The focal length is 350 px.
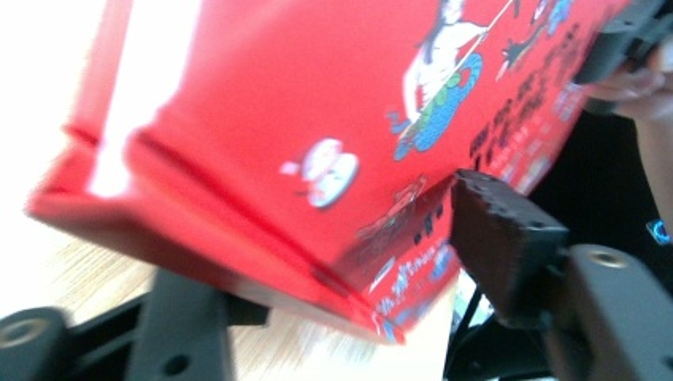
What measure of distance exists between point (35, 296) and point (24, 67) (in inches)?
5.94

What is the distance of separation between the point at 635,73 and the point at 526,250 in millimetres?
230

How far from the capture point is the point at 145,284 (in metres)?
0.200

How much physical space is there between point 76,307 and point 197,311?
15.9 centimetres

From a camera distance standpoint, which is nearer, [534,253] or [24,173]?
[534,253]

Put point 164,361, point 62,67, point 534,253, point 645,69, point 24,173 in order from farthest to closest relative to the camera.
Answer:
point 62,67 > point 645,69 > point 24,173 > point 534,253 > point 164,361

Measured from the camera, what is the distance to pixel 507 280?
8.0 cm

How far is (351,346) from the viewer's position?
277mm

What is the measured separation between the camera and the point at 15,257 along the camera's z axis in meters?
0.167

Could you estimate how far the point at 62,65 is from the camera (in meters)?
0.238

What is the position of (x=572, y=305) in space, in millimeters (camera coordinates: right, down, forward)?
(47, 23, 69)

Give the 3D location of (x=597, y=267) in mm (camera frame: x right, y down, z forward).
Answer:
(52, 15, 68)

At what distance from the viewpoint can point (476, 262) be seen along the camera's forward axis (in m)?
0.092

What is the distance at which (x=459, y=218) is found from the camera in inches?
4.08

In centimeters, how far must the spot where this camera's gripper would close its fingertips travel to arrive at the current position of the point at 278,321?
17.0

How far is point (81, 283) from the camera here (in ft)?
0.588

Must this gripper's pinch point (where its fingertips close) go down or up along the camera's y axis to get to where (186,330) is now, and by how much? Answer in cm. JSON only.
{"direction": "down", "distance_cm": 2.2}

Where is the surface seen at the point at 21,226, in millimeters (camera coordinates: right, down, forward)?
(-162, 18, 175)

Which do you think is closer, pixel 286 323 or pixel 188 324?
pixel 188 324

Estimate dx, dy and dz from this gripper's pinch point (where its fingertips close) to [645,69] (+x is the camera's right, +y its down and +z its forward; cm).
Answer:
(18.5, -7.9, 10.5)

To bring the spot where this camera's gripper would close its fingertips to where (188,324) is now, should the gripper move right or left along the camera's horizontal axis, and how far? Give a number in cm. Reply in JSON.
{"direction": "left", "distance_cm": 3.5}

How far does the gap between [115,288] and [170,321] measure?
0.163 metres

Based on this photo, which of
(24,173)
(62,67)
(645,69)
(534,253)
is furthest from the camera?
(62,67)

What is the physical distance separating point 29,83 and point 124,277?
5.50 inches

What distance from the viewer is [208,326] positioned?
0.192 feet

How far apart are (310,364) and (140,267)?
0.132 meters
